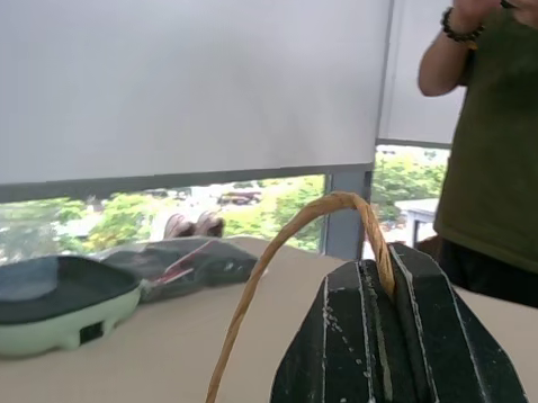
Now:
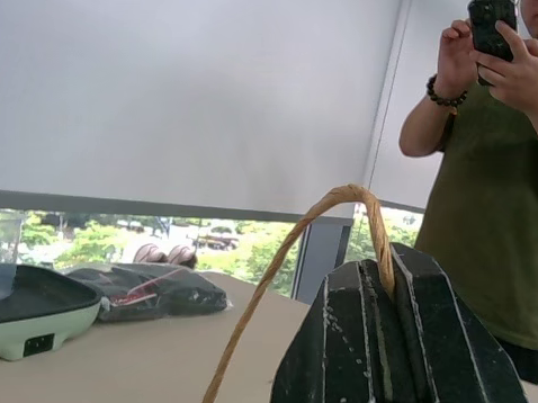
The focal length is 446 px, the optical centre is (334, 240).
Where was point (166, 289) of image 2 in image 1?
[200, 264]
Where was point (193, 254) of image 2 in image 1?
[219, 219]
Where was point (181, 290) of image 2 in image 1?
[216, 263]
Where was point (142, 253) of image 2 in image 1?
[171, 224]
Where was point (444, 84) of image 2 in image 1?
[460, 18]
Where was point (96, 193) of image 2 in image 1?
[118, 171]
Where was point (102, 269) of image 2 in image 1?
[137, 250]
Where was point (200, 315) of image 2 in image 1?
[238, 283]
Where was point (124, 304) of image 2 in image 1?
[163, 283]
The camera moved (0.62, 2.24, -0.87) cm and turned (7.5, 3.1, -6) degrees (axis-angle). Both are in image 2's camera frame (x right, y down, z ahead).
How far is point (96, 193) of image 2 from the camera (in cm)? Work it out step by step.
Same point in image 1: (118, 171)
Lens distortion: small
With the camera's turn undone = (118, 171) rotated by (-7.5, -3.1, 6) degrees = (96, 205)
Shift in y = 205 - 193 = 12 px
Pixels from centre = 205 - 240 = -35 px
Depth = (focal length × move down - pixels from centre × move ahead) / shift = (446 × 2.24 - (-35) × (-0.87)) / 12 = (999.04 - 30.45) / 12 = 968.59 / 12 = 80.7 cm
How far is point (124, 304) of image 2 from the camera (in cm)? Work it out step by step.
Same point in image 1: (163, 283)
Lens distortion: small
With the camera's turn undone = (163, 283) rotated by (-7.5, -3.1, 6) degrees = (124, 324)
Shift in y = 324 - 304 = 20 px
Pixels from centre = 324 - 240 = 84 px
Depth = (focal length × move down - pixels from centre × move ahead) / shift = (446 × 2.24 - 84 × (-0.87)) / 20 = (999.04 - (-73.08)) / 20 = 1072.12 / 20 = 53.6 cm
